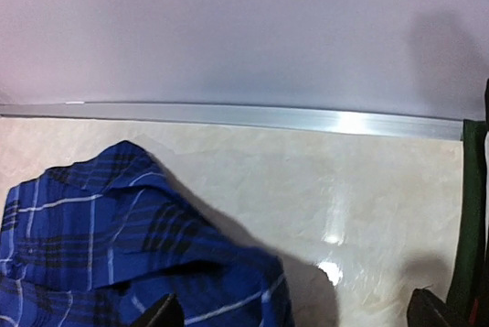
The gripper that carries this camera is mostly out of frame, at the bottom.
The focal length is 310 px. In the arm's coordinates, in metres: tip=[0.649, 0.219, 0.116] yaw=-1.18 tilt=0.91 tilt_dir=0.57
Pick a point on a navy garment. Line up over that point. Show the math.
Navy garment: at (84, 225)
Spot straight below the gripper: (333, 302)
Gap right in the picture ≈ -0.231 m
Gap up in the picture ≈ 0.056 m
Picture right, in the arm's axes = (cos(yaw), sin(yaw)) = (cos(-1.18), sin(-1.18)) = (0.381, -0.925)
Picture up, in the arm's axes = (-sin(yaw), cos(yaw)) = (0.925, 0.381)
Move = gap right × picture right + gap up × picture up = -0.231 × (0.381, -0.925) + 0.056 × (0.925, 0.381) = (-0.036, 0.235) m
Target = tip + move = (0.649, 0.219) + (-0.036, 0.235) = (0.613, 0.454) m
Length of the move = √((-0.036)² + 0.235²) = 0.238 m
Lined up to begin with (within 0.02 m)? 0.238 ≥ 0.02, so no
